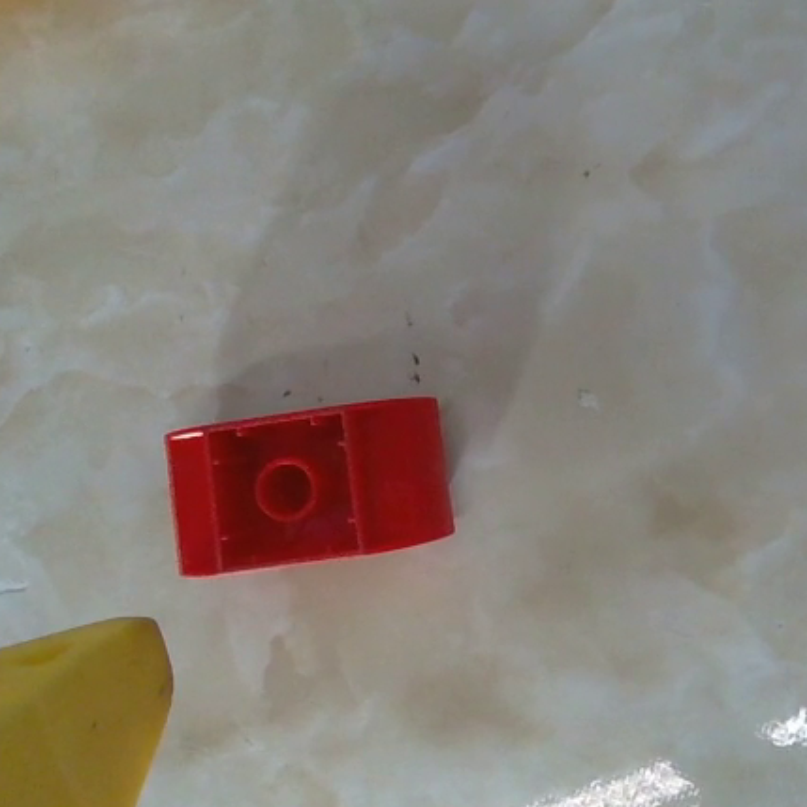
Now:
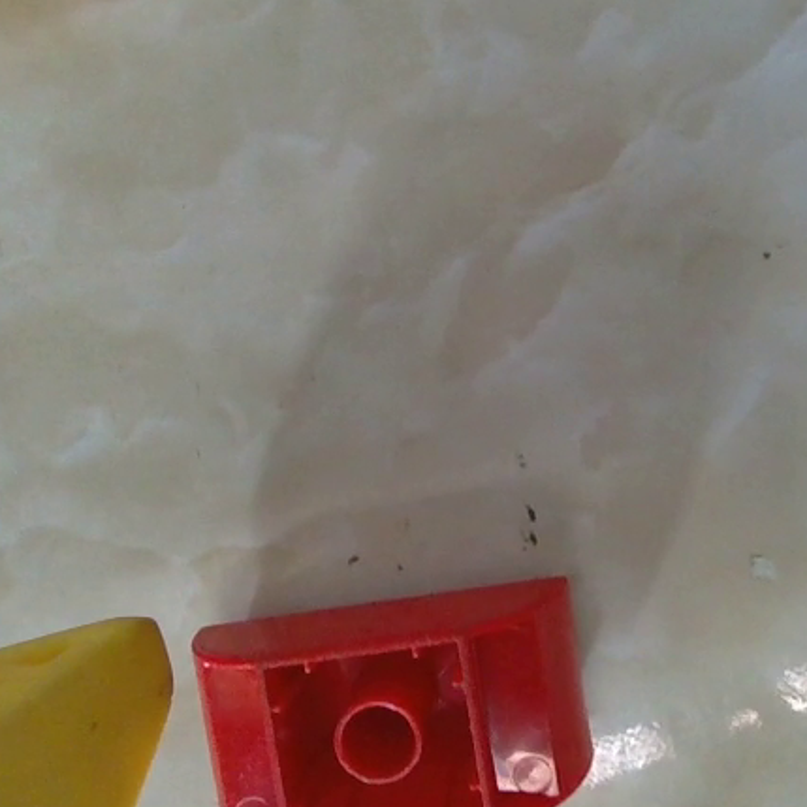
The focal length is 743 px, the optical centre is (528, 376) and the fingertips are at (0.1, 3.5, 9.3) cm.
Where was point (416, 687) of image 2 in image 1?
[316, 455]
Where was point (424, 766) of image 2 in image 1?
[318, 513]
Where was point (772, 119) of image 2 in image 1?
[589, 80]
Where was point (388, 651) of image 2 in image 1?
[293, 420]
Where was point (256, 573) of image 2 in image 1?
[216, 404]
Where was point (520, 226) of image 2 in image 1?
[411, 156]
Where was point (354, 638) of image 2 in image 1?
[273, 416]
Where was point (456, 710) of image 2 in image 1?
[340, 467]
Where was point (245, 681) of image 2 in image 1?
[196, 446]
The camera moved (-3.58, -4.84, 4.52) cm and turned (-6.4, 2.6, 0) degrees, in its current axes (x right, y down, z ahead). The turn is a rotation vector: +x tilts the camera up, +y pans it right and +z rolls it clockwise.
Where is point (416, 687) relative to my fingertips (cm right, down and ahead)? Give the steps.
Same point in image 1: (316, 455)
Lens distortion: small
With the camera's turn undone = (316, 455) rotated by (6.4, -2.6, 0) degrees = (280, 372)
Parallax in y = 372 − 687 = -315 px
Pixels from centre = 372 − 376 = -4 px
Depth = (focal length × move down − pixels from centre × move ahead) / parallax = (743 × (-4.84) − (-4) × 4.52) / (-315) = (-3596.12 − (-18.08)) / (-315) = -3578.04 / (-315) = 11.4 cm
Right of the camera = (x − centre x) × depth / focal length = (416 − 528) × 11.4 / 743 = -1.7 cm
Down from the camera = (y − centre y) × depth / focal length = (687 − 376) × 11.4 / 743 = 4.8 cm
From the fingertips = (right, down, depth) − fingertips = (-1.7, 4.8, 11.4) − (0.1, 3.5, 9.3) = (-1.8, 1.3, 2.1) cm
Between the fingers? no
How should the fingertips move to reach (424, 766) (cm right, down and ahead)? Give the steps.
Same point in image 1: (318, 513)
Lens distortion: small
With the camera's turn undone = (318, 513) rotated by (6.4, -2.6, 0) degrees = (284, 430)
Parallax in y = 430 − 766 = -336 px
Pixels from centre = 430 − 376 = 54 px
Depth = (focal length × move down − pixels from centre × move ahead) / parallax = (743 × (-4.84) − 54 × 4.52) / (-336) = (-3596.12 − 244.08) / (-336) = -3840.2 / (-336) = 11.4 cm
Right of the camera = (x − centre x) × depth / focal length = (424 − 528) × 11.4 / 743 = -1.6 cm
Down from the camera = (y − centre y) × depth / focal length = (766 − 376) × 11.4 / 743 = 6.0 cm
From the fingertips = (right, down, depth) − fingertips = (-1.6, 6.0, 11.4) − (0.1, 3.5, 9.3) = (-1.7, 2.5, 2.1) cm
Between the fingers? no
